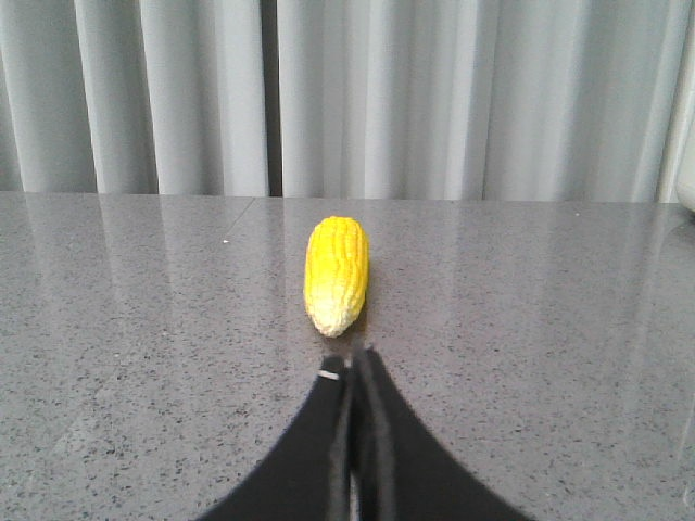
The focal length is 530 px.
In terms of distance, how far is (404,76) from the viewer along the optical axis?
69.5cm

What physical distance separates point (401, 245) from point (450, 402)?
0.271 meters

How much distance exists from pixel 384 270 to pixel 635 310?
0.200 metres

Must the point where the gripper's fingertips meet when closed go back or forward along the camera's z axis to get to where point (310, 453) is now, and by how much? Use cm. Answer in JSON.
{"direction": "back", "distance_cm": 4.0}

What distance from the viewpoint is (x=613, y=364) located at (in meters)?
0.335

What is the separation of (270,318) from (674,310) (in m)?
0.305

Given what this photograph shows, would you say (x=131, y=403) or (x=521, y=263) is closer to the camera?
(x=131, y=403)

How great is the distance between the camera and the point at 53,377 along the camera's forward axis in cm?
31.6

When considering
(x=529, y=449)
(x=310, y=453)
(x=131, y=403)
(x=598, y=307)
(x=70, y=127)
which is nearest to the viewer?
(x=310, y=453)

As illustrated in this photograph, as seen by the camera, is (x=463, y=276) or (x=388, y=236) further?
(x=388, y=236)

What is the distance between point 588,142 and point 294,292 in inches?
19.81

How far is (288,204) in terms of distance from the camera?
715 mm

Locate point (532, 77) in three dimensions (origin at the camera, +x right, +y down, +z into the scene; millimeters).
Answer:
(244, -220, 696)

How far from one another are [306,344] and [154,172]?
1.739ft

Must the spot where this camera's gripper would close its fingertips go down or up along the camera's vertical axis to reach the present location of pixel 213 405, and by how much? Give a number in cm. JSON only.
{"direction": "down", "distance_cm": 5.3}

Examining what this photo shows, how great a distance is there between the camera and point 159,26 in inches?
27.25

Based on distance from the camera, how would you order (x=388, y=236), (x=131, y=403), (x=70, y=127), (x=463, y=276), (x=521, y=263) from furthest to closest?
(x=70, y=127)
(x=388, y=236)
(x=521, y=263)
(x=463, y=276)
(x=131, y=403)

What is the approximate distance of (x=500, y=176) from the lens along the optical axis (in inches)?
29.45

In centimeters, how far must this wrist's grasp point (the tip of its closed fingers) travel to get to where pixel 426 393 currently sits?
19.7

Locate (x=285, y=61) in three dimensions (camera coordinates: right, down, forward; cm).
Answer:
(-7.7, -24.3, 69.9)

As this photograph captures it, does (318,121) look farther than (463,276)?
Yes

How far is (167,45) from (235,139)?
0.145 meters

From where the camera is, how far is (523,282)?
0.458m

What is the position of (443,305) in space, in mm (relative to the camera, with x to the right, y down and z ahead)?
(77, 45, 414)

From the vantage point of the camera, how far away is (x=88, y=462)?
24.9 cm

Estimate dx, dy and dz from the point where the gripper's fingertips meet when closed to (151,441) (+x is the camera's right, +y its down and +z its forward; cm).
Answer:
(-9.7, 6.3, 14.7)

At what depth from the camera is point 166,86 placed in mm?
717
